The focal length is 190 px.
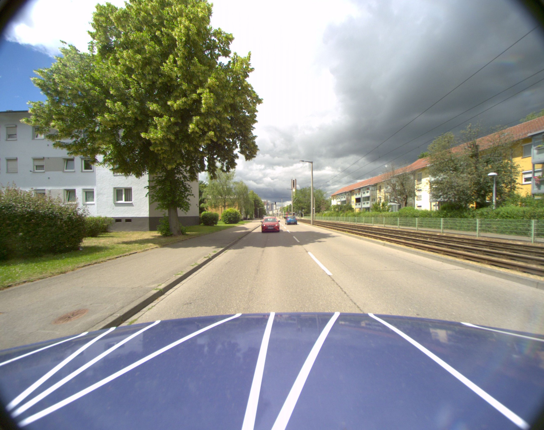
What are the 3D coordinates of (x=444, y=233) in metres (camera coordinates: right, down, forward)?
(12.94, 1.23, 14.43)

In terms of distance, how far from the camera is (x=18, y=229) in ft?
18.3

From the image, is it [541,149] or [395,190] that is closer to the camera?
[541,149]

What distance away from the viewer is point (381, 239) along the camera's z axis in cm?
1331

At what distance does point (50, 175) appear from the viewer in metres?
15.4

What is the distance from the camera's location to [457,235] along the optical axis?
13280 millimetres

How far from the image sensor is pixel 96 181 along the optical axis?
48.3 ft

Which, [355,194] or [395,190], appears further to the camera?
[355,194]

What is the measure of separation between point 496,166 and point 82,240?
78.8 ft

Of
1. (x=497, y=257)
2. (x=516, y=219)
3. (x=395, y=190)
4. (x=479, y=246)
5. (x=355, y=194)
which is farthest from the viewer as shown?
(x=355, y=194)

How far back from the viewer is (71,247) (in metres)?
6.87

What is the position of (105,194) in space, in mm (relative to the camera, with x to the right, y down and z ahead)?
(-12921, -1707, 14740)

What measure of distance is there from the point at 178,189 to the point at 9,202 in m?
6.65

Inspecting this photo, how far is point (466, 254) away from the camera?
8080 millimetres

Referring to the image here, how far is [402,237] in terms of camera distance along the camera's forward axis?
14089 millimetres

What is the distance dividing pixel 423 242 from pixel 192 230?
18085mm

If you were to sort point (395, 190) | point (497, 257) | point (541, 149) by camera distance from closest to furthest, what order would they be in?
point (497, 257) < point (541, 149) < point (395, 190)

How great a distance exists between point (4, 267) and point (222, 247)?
6737 millimetres

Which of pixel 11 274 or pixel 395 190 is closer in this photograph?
pixel 11 274

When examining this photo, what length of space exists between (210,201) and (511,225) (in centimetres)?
4665

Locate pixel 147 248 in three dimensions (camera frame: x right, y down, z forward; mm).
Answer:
(-5649, 1426, 8572)

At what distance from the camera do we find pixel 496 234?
1292 cm

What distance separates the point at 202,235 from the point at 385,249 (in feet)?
38.6
